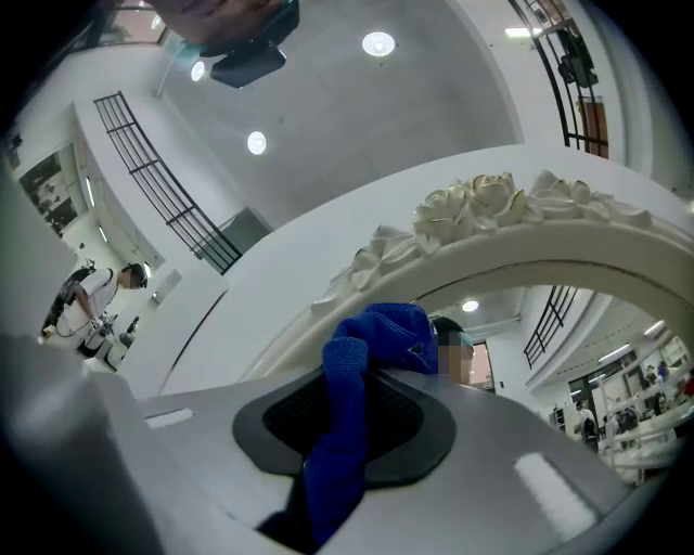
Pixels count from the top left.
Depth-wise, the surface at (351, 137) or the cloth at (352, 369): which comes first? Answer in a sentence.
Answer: Of the surface at (351, 137) and the cloth at (352, 369), the one in front from the camera's view is the cloth at (352, 369).
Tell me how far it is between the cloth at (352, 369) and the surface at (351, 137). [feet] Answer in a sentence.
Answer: The distance from the cloth at (352, 369) to the surface at (351, 137) is 13 ft.
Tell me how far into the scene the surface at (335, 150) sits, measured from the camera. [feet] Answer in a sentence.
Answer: The picture puts the surface at (335, 150) at a depth of 9 ft.
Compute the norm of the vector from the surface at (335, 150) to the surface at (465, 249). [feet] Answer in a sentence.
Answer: distance from the surface at (335, 150) to the surface at (465, 249) is roughly 13 ft
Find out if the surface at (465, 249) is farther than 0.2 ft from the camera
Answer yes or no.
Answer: Yes.
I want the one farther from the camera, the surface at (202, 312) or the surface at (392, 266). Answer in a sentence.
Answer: Of the surface at (202, 312) and the surface at (392, 266), the one with the larger depth is the surface at (202, 312).
